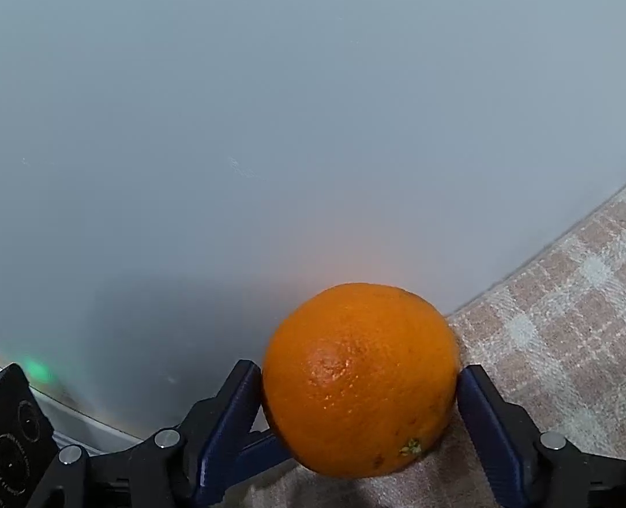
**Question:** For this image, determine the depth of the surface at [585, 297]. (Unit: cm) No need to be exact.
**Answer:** Around 9 cm.

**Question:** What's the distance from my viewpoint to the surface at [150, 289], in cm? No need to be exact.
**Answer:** Around 11 cm.

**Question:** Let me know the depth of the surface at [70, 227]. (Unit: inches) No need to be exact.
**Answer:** Around 4 in.

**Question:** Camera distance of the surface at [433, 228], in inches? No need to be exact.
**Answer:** Around 4 in.

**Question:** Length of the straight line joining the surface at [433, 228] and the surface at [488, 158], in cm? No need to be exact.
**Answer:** Around 3 cm.

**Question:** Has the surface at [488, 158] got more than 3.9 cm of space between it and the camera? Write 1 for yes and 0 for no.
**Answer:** 1

